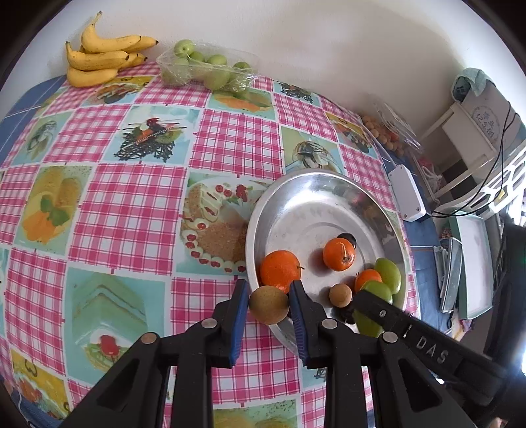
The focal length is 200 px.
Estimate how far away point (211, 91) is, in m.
0.284
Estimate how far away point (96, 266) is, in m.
0.142
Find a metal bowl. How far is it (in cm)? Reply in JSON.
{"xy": [296, 198], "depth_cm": 24.1}
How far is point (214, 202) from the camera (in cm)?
21.3
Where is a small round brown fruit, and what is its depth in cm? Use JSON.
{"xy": [269, 304], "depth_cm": 11.8}
